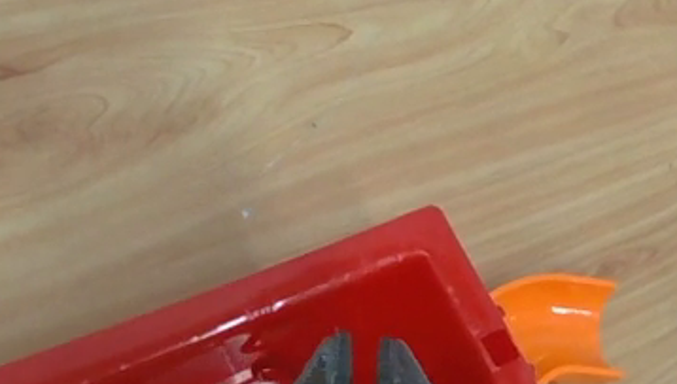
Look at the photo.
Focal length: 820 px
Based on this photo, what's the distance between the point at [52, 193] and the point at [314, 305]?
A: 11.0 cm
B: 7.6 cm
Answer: A
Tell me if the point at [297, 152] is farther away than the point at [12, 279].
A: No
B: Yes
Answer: B
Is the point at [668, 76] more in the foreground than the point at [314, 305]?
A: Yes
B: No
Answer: B
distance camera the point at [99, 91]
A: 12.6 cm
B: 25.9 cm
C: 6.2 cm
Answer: B
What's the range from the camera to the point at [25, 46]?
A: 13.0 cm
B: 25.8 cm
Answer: B
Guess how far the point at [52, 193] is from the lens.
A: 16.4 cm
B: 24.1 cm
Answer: B
